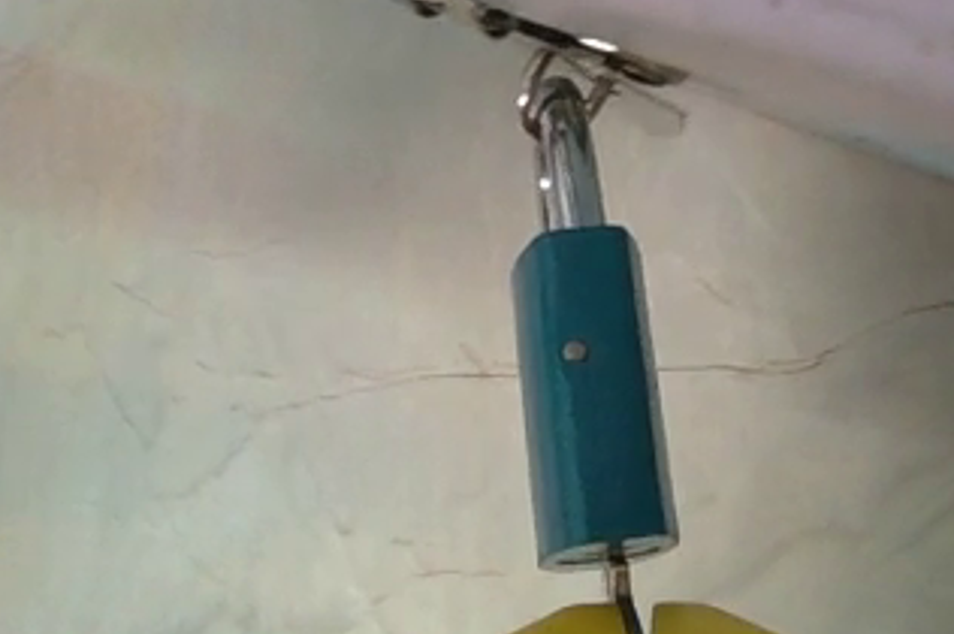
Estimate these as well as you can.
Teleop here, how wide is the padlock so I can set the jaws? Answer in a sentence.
The padlock measures 1.0 cm across.
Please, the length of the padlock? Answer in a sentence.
The estimate for the length of the padlock is 4.1 cm.
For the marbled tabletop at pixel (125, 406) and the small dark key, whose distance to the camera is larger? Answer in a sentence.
Between the marbled tabletop and the small dark key, the more distant from the lens is the marbled tabletop.
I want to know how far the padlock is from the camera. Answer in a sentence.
Along the camera's viewing axis, the padlock is 8.9 cm out.
